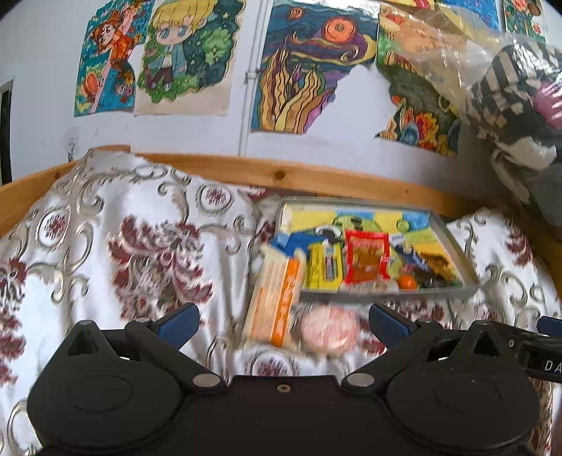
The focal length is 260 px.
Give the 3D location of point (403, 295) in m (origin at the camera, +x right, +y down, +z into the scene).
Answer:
(0.175, 0.081, 0.356)

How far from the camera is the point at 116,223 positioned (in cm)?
29.6

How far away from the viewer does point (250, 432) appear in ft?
0.141

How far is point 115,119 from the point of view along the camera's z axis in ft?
1.777

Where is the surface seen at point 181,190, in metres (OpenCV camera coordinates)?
(-0.168, -0.082, 0.398)

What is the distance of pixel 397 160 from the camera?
57.9 centimetres

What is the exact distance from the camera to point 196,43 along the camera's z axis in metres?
0.470

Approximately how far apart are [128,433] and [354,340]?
30.7cm

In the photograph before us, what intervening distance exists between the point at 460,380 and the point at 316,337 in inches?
10.28

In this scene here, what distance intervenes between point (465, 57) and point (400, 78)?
179mm

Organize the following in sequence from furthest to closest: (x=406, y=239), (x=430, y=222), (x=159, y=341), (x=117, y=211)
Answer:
(x=430, y=222) → (x=406, y=239) → (x=117, y=211) → (x=159, y=341)

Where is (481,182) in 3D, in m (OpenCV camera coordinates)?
(0.560, -0.167, 0.580)

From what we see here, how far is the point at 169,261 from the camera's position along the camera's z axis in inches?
12.46

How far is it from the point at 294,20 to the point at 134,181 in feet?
1.637

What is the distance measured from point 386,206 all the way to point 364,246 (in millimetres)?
179

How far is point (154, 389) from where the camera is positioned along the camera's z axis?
51 millimetres

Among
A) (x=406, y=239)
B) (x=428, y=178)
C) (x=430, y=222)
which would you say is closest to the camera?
(x=406, y=239)

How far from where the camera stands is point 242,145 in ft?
1.897

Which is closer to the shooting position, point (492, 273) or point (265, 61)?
point (492, 273)

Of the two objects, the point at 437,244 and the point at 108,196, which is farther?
the point at 437,244

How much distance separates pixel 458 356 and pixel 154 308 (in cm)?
28.5

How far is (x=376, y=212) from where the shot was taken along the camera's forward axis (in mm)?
559

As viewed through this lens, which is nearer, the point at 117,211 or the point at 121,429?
the point at 121,429
